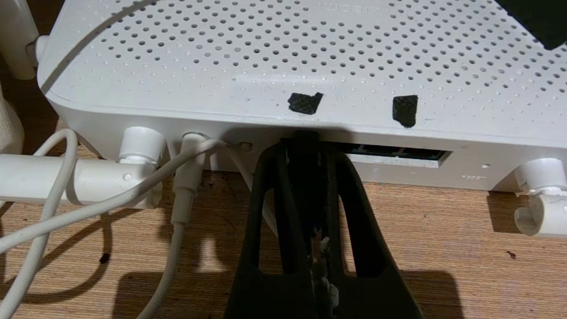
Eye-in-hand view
Estimate the camera's range to the point at (26, 306). I need it in cm.
Answer:
11.6
How far is the point at (7, 11) from where the picture was taken in cm?
Answer:
12.5
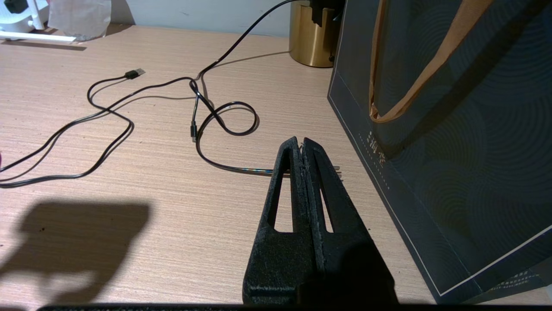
Estimate the camera's range to the point at (227, 27). I need it in cm.
Answer:
58.3
How far is the point at (533, 289) from where the picture was taken in cm?
Answer:
25.9
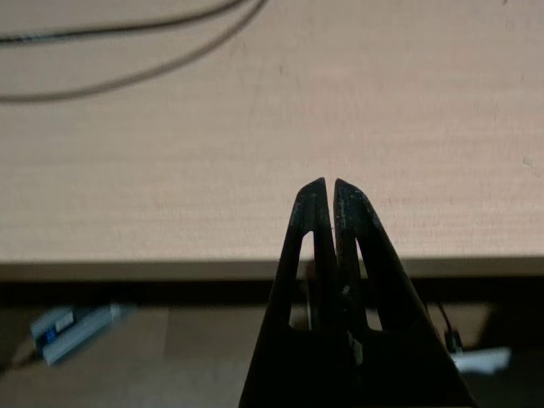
Estimate the camera's range to the point at (117, 48). I need it in cm.
Answer:
33.3
How far is the point at (129, 385) from where the picture was taken in cm?
Answer:
89.6
